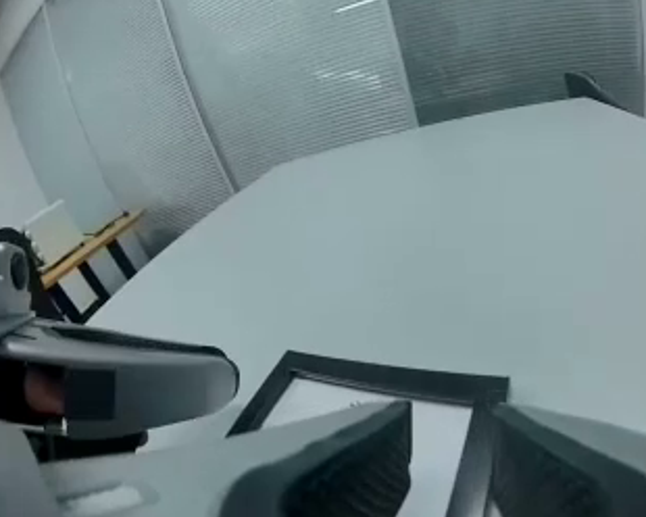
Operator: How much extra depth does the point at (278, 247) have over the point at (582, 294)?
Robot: 29.8 centimetres.
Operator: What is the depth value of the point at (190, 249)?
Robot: 65.4 centimetres.
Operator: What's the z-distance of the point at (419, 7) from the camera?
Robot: 105.9 centimetres.
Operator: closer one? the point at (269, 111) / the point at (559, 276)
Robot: The point at (559, 276).
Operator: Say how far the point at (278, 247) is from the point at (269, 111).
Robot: 134.8 centimetres.
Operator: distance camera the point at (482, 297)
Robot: 22.0 centimetres.
